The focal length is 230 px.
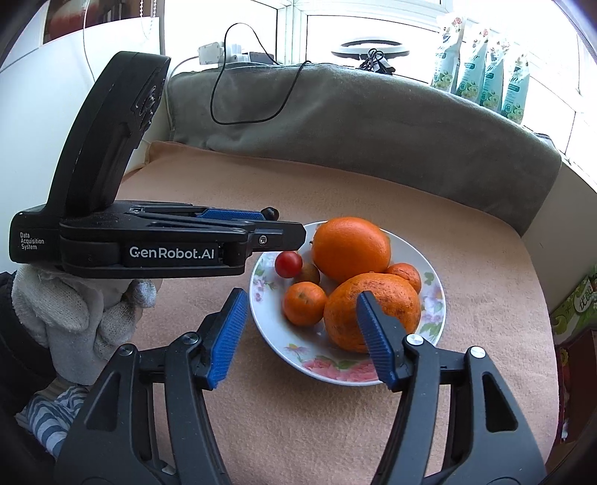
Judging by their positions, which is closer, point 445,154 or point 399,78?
point 399,78

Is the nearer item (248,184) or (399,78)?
(399,78)

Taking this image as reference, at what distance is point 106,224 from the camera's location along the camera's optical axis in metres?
0.064

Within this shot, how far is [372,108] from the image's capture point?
29.5cm

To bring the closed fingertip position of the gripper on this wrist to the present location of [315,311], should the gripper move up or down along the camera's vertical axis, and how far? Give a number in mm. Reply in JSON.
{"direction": "down", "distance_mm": 23}

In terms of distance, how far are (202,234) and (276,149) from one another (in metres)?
0.343

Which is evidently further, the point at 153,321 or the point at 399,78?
the point at 399,78

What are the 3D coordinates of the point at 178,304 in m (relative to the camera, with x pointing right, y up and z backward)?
(-0.122, -0.070, -0.201)

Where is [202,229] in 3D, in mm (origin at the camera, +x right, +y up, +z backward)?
(-39, 3, -87)

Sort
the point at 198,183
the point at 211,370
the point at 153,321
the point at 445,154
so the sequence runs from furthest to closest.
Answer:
the point at 198,183 → the point at 445,154 → the point at 153,321 → the point at 211,370

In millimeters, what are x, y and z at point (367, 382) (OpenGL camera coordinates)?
(45, -99, -127)

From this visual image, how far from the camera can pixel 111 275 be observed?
63mm

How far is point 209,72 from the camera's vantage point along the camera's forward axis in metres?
0.364

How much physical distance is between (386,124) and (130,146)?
13.09 inches

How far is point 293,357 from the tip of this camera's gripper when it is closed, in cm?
5.2

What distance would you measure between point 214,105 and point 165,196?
204mm

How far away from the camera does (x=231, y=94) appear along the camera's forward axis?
13.99 inches

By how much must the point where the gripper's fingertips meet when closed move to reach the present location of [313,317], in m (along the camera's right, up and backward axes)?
(0.010, -0.028, -0.044)

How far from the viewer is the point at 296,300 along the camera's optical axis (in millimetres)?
180

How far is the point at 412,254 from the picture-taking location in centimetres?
22.8

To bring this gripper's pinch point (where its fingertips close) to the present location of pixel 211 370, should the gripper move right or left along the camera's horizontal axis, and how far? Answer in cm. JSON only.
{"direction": "left", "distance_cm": 3.1}

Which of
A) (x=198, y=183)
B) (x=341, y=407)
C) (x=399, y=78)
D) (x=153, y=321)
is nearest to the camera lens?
(x=341, y=407)

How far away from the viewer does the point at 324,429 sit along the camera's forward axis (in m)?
0.124

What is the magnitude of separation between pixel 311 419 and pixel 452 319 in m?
0.169

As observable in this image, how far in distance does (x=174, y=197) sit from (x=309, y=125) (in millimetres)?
255

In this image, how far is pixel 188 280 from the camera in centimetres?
22.6

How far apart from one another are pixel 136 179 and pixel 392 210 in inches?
20.15
